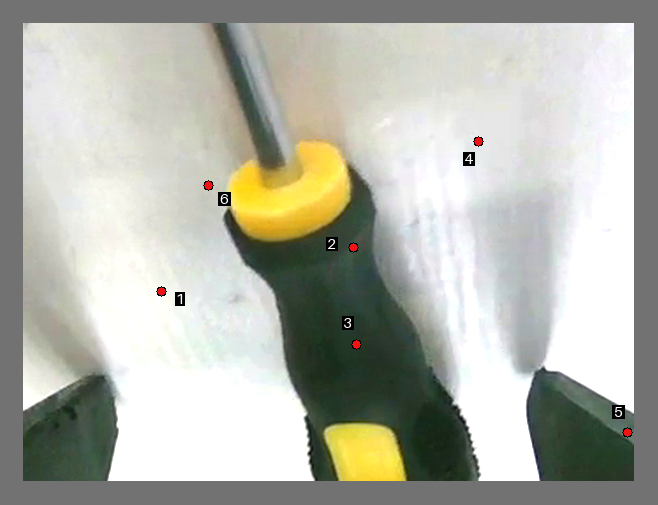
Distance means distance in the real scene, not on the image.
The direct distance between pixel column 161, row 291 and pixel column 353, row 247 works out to 4 centimeters.
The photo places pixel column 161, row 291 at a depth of 13 centimeters.
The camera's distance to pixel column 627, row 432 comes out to 10 centimeters.
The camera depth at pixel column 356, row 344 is 12 centimeters.
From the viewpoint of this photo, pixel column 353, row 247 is 11 centimeters away.
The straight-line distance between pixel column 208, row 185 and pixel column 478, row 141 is 4 centimeters.
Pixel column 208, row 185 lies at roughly 12 centimeters from the camera.
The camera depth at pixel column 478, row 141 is 12 centimeters.
